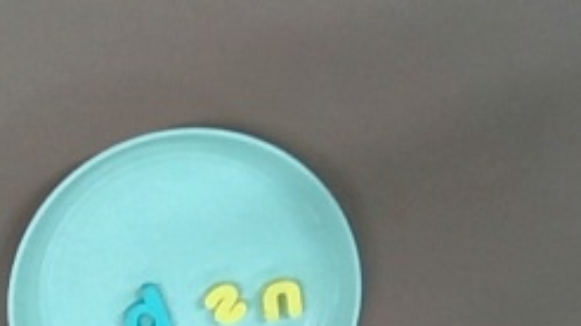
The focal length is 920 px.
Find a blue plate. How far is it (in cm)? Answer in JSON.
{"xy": [185, 279], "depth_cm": 52.6}
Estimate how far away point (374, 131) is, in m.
0.529
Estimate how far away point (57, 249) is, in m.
0.504
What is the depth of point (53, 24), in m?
0.479
